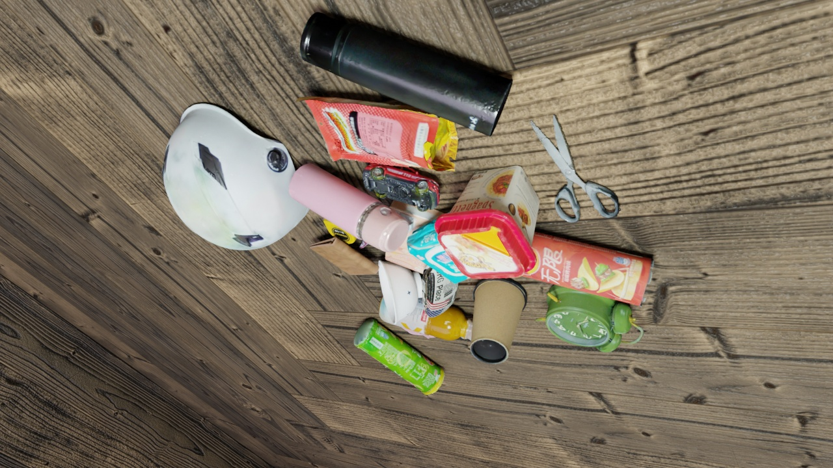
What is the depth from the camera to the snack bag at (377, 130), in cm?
80.1
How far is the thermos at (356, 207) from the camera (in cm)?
91.0
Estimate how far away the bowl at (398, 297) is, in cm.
107.5
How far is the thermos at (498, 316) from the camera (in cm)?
98.5
